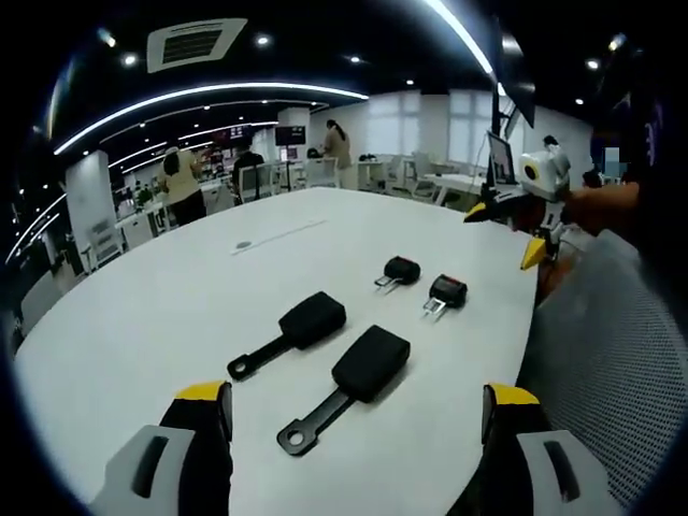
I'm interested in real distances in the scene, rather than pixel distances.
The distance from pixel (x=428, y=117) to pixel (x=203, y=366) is 518.3cm.
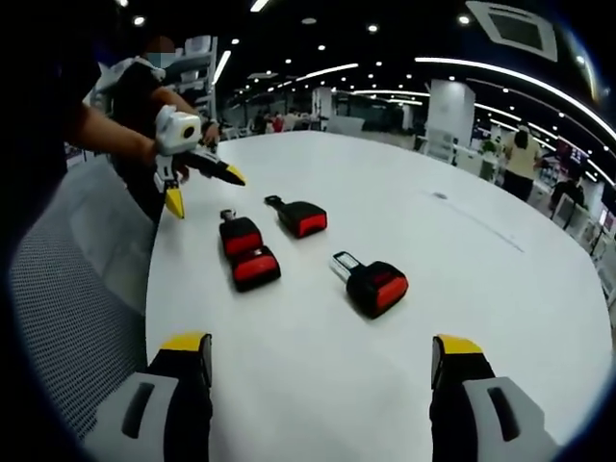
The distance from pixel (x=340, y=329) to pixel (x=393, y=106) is 587.2cm.
